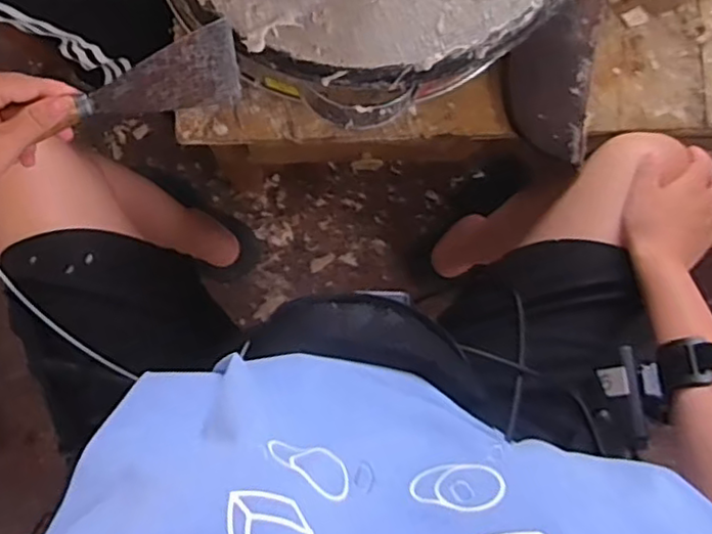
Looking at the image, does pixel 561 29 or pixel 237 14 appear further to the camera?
pixel 561 29

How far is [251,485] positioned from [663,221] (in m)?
0.457

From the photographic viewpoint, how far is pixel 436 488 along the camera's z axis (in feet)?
0.960

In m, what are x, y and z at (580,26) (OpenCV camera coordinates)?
(0.224, -0.246, 0.662)

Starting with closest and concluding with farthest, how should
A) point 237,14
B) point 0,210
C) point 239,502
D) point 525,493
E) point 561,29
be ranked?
point 239,502 → point 525,493 → point 237,14 → point 0,210 → point 561,29

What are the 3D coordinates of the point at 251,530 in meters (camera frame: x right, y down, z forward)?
(-0.038, 0.090, 0.241)

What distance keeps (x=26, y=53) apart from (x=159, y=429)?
1002 mm

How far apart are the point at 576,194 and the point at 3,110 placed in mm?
528

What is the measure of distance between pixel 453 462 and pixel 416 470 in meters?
0.016

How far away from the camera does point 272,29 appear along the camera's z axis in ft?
1.536

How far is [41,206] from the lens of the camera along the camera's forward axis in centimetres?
56.6

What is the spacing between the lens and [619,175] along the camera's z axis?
2.098 feet

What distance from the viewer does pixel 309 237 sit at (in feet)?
3.717

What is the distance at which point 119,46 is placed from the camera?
61.4cm

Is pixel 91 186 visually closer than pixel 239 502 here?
No

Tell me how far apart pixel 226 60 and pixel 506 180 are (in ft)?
2.500

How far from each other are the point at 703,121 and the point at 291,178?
2.137ft

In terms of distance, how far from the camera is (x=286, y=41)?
0.472 metres

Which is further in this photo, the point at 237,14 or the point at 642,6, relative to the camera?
the point at 642,6

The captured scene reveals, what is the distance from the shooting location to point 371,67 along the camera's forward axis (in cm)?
48.2

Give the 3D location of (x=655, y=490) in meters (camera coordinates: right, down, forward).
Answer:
(0.126, 0.093, 0.314)

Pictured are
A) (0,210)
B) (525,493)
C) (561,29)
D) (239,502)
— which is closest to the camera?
(239,502)

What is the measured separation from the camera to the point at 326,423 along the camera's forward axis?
342 mm
